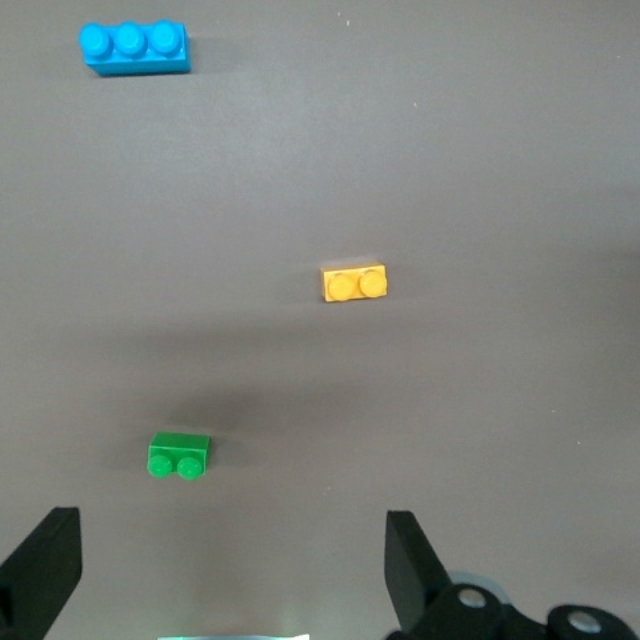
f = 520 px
On which side of the green brick at (179, 454), right or left as the camera sees it, should a brace go so it doesn't tip when the gripper pulls it sideways? Right.
If my eyes are on the green brick at (179, 454) and I'm where the camera is, should I glance right or left to spot the yellow block at (363, 280)? Right.
